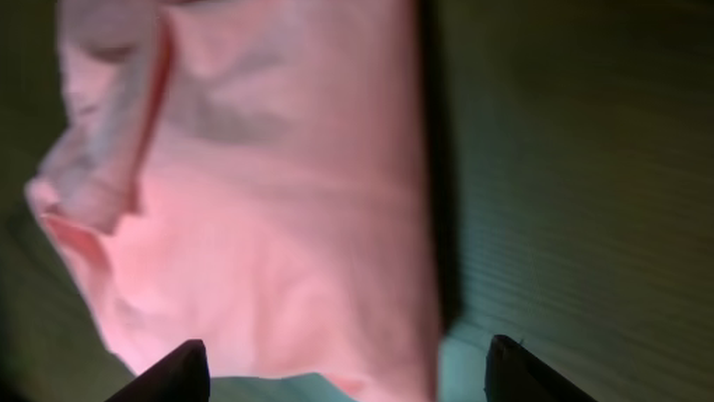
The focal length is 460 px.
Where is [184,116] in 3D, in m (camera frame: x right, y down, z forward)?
(-0.077, -0.037, 0.200)

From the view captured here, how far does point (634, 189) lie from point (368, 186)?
0.114m

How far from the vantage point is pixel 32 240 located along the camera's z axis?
316mm

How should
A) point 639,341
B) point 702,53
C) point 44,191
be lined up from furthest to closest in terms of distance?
1. point 44,191
2. point 639,341
3. point 702,53

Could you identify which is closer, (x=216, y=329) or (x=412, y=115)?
(x=412, y=115)

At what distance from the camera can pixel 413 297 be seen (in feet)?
0.626

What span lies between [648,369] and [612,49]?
143mm

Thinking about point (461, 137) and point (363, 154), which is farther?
point (461, 137)

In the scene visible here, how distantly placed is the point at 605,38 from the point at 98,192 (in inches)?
9.11

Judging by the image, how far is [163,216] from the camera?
20.6 cm

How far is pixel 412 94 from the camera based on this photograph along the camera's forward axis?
0.629ft

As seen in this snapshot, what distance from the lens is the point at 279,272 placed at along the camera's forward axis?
192 millimetres

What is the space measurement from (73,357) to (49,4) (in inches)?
9.62

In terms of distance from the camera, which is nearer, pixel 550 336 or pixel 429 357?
pixel 429 357

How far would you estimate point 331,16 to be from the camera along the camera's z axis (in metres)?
0.184

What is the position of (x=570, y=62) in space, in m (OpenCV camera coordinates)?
(0.090, -0.058, 0.194)

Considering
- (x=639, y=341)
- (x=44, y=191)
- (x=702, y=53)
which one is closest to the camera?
(x=702, y=53)

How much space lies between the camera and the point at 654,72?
0.185 metres

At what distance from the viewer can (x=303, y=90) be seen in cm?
18.4

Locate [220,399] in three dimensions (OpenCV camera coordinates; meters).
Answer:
(-0.090, 0.130, 0.292)

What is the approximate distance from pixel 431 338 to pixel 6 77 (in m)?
0.313

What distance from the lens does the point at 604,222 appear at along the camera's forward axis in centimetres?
20.2

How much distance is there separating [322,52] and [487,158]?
3.50 inches
